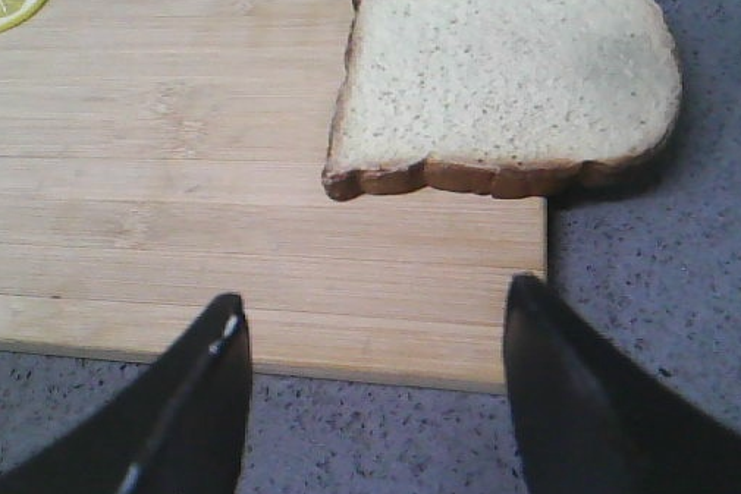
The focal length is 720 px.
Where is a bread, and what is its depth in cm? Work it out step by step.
Position in the image: (508, 87)
Opposite edges: (341, 89), (682, 86)
Span in pixels = √((682 - 341)² + (89 - 86)²) = 341 px
True span ≈ 13.4 cm
Distance from the camera = focal length · true span / span in pixels = 720 · 13.4 / 341 = 28.3 cm
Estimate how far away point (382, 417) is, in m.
0.26
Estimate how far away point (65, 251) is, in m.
0.30
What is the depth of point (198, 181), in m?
0.31
